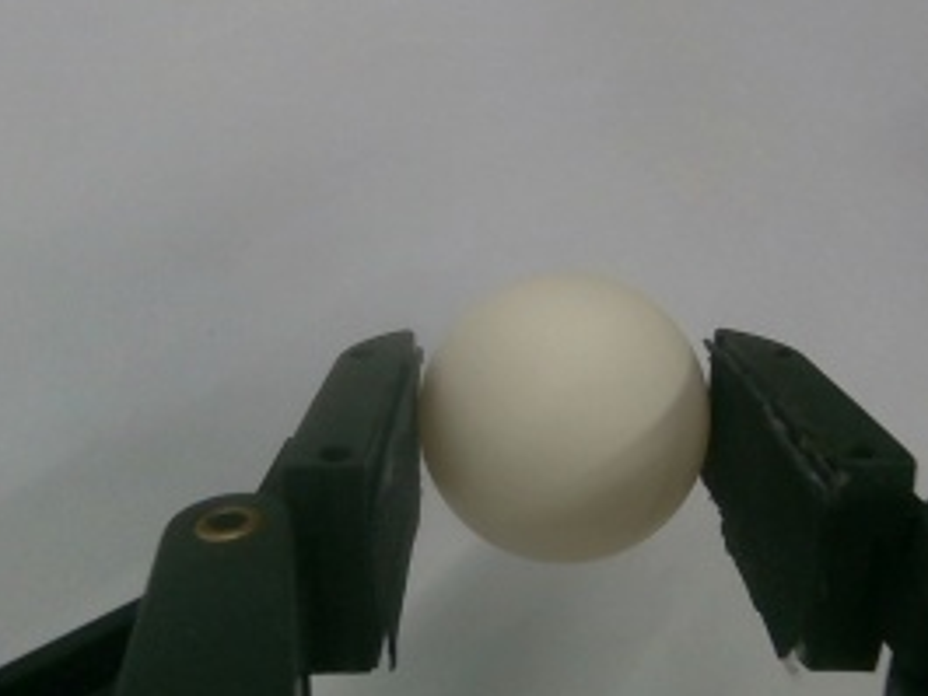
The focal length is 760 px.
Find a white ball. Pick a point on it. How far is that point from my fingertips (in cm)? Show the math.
Where the fingertips would meet: at (555, 397), depth ≈ 11.4 cm
White ball: at (565, 389), depth ≈ 7.7 cm
Forward = object depth - fingertip depth = 7.7 - 11.4 = -3.7 cm
Right of the fingertips ≈ -0.2 cm
Down from the fingertips ≈ -0.3 cm
Distance = sqrt(forward^2 + right^2 + down^2) = sqrt((-3.7)^2 + (-0.2)^2 + (-0.3)^2) = 3.7 cm
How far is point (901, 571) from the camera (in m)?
0.070
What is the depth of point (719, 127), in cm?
26.8
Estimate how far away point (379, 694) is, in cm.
14.7
